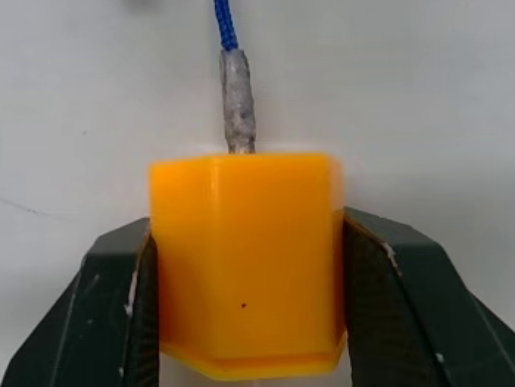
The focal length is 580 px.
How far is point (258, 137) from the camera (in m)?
0.11
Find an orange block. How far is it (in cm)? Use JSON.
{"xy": [244, 261], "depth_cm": 8.2}
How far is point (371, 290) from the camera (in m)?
0.08
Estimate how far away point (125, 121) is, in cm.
10.9
